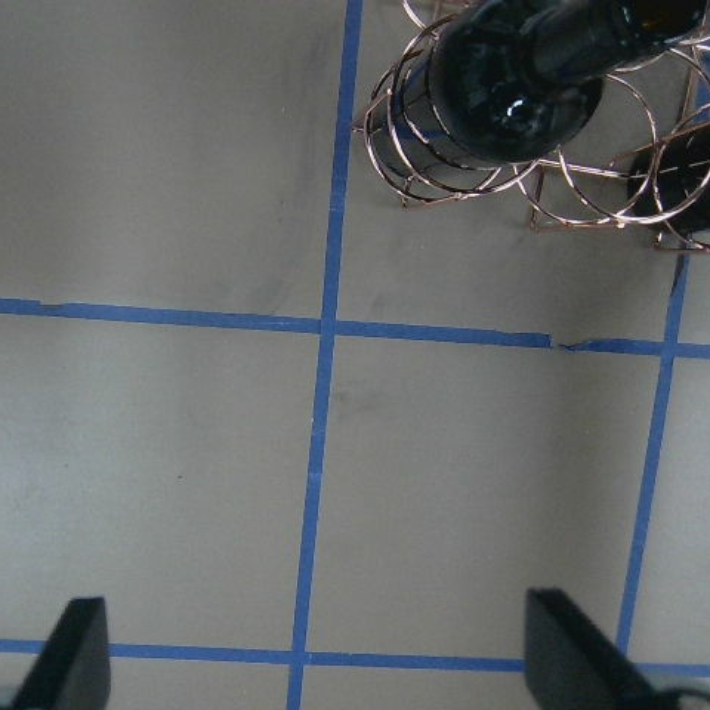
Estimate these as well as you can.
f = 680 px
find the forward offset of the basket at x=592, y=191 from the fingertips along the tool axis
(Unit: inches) 12.0 inches
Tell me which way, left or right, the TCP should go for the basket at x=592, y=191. right
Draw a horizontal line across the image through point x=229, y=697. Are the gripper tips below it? no
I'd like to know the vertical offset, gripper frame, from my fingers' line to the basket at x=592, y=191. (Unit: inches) up by 5.5 inches
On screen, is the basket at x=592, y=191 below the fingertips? no
